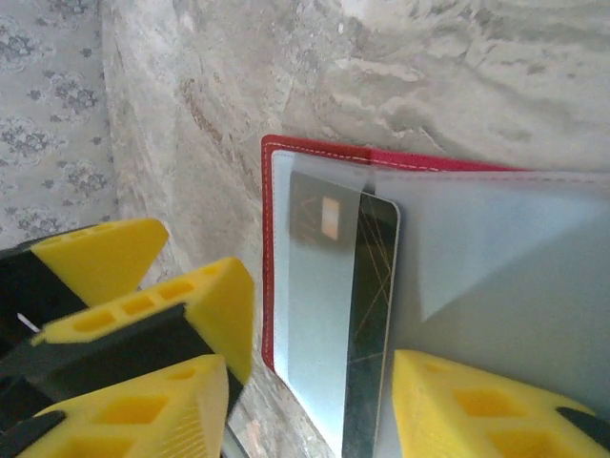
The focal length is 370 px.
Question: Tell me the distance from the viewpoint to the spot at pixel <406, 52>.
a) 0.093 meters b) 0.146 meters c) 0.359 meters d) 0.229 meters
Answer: a

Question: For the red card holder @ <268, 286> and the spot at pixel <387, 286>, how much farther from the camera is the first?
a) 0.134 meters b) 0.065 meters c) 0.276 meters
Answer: b

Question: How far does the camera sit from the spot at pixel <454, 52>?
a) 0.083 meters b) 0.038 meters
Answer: a

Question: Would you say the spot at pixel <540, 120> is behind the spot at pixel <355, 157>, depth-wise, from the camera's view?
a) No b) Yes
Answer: a

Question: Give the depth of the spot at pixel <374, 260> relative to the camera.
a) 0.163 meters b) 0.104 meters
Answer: b

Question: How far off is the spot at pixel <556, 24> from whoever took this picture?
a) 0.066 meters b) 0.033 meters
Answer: a

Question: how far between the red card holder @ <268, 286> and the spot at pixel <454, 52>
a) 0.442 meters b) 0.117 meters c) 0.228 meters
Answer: b

